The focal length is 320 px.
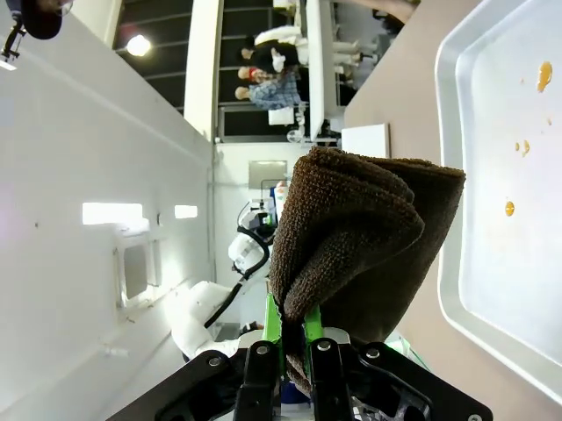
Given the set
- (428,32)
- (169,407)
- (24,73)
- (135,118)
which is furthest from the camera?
(135,118)

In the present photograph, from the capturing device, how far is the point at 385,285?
0.462ft

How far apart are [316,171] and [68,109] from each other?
257.3cm

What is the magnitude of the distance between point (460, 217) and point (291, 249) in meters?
0.33

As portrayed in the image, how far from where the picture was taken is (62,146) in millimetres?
1924

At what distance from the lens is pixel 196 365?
0.297ft

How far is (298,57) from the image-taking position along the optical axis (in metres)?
3.87

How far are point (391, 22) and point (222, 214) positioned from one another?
463.4 centimetres

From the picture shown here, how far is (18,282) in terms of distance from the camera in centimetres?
144.3

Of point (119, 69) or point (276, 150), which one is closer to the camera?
point (119, 69)

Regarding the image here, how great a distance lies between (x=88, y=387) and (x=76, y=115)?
2.14m

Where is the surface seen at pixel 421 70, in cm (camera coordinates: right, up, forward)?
(23.3, 24.4, 46.1)

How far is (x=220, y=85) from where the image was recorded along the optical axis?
217.78 inches

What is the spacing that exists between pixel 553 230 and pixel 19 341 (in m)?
2.28

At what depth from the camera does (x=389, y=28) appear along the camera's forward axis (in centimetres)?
202.9

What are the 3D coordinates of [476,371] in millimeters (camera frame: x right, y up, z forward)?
(236, -187, 304)

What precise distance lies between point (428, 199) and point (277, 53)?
422.4 centimetres

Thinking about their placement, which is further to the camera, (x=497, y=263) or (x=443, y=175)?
(x=497, y=263)

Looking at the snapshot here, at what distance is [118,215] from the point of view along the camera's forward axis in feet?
8.96

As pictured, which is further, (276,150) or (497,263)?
(276,150)

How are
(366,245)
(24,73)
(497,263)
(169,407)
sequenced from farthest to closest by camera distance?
(24,73)
(497,263)
(366,245)
(169,407)

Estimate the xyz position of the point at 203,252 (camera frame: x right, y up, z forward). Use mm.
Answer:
(-1293, -588, 5207)

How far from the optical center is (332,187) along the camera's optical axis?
4.62 inches
